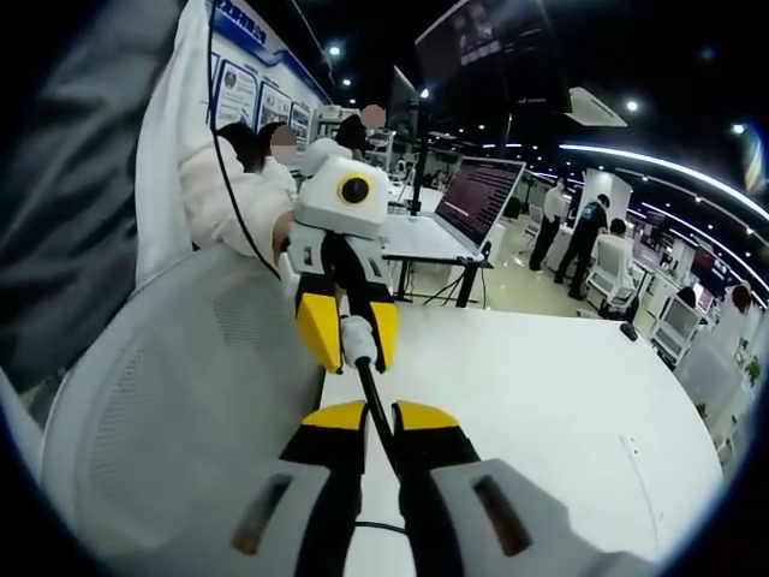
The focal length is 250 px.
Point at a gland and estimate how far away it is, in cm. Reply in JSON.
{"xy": [356, 340], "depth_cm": 14.6}
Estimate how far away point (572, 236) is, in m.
2.76
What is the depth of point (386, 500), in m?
0.22
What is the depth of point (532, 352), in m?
0.50
